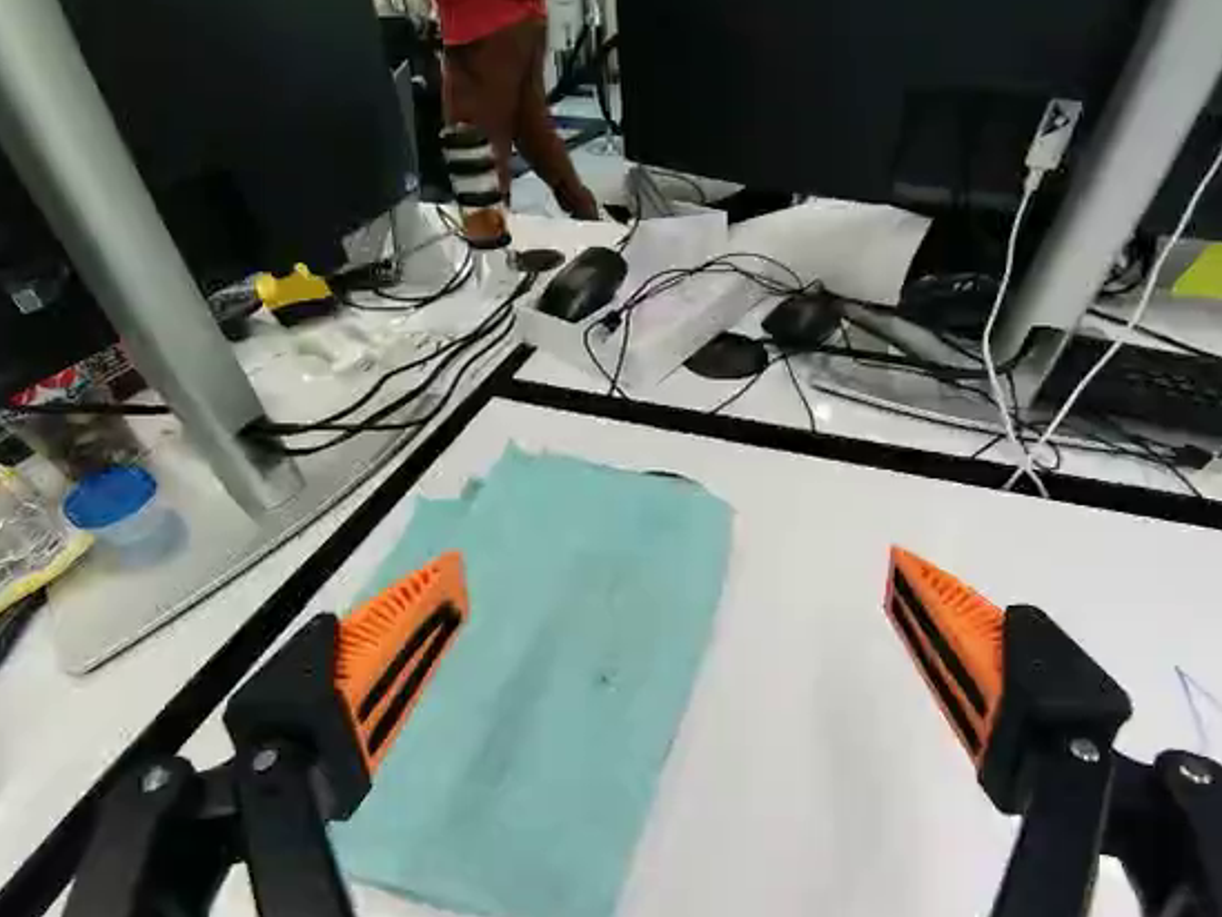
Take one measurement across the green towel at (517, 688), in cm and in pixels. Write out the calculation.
Real size ~ 25.6 cm
Endpoints: (456, 912), (580, 458)
Apparent size = sqrt((580 - 456)**2 + (912 - 458)**2) = 471 px
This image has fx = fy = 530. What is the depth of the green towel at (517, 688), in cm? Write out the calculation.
Distance from the camera = focal length * real size / apparent size = 530 * 25.6 / 471 = 28.8 cm
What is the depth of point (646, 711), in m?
0.272
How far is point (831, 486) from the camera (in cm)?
41.1
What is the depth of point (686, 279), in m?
0.553
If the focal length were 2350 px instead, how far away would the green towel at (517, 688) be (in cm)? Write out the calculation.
Distance from the camera = focal length * real size / apparent size = 2350 * 25.6 / 471 = 127.7 cm
